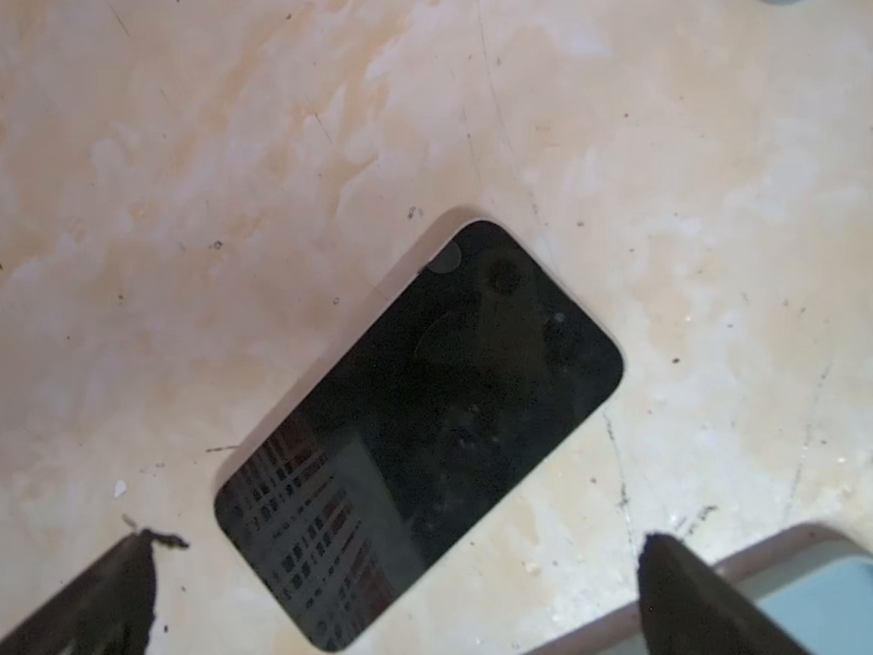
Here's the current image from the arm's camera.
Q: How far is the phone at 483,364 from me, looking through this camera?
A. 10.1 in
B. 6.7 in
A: B.
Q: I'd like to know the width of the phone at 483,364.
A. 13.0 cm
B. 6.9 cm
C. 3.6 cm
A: B.
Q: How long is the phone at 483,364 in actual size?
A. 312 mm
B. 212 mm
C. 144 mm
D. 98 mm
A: C.
